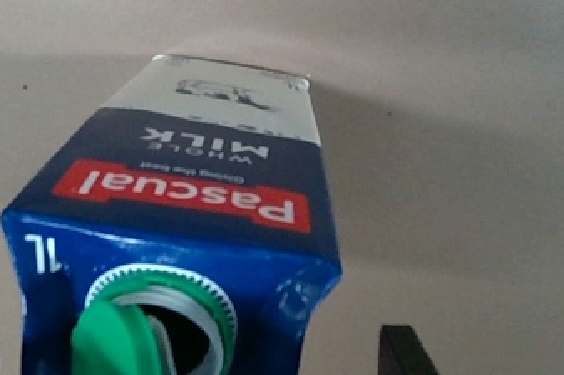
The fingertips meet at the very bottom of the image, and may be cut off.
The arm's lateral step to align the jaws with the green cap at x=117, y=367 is 1.0 cm left.
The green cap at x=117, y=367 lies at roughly 11.6 cm from the camera.
